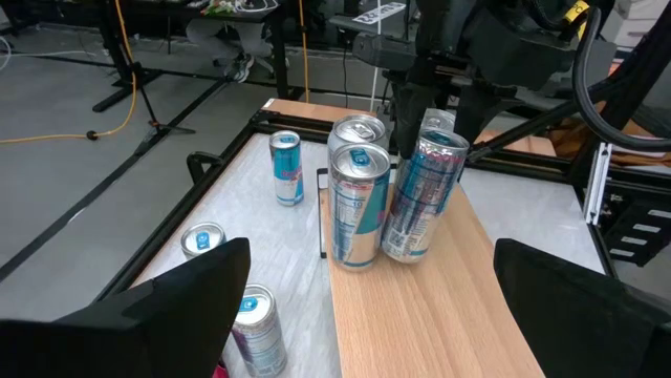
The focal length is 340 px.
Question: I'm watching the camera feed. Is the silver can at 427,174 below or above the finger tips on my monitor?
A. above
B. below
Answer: A

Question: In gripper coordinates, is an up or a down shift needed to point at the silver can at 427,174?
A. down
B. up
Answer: A

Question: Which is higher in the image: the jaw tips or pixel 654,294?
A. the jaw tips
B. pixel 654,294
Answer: A

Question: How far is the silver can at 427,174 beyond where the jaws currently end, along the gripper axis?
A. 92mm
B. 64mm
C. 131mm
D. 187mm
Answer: D

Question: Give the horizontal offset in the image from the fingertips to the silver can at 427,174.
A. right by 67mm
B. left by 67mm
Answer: A

